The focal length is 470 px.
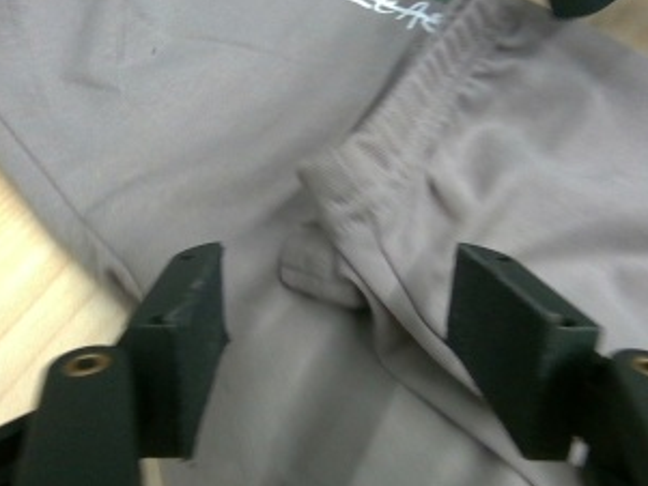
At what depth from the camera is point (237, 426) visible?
0.105 meters

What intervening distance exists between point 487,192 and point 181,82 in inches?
4.74

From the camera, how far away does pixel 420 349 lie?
127 mm

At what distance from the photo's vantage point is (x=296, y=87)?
182 mm

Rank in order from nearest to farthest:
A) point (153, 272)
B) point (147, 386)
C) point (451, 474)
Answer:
point (147, 386)
point (451, 474)
point (153, 272)

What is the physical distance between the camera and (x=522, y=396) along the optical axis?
7.4 cm

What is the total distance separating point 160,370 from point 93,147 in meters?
0.118

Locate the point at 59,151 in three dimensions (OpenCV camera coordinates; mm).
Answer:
(-91, -31, 154)

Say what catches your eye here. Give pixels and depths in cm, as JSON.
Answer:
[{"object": "ribbed hem", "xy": [401, 119], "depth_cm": 17.2}]

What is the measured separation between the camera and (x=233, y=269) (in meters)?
0.133

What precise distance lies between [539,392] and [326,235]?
81 mm

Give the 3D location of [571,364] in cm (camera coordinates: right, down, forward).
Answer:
(3.6, 1.8, 7.0)

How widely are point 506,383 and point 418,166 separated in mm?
104

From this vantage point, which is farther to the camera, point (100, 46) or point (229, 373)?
point (100, 46)

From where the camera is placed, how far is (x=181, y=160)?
0.159 m

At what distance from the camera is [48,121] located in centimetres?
15.8

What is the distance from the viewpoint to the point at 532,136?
0.185 metres

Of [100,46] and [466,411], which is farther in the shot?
[100,46]
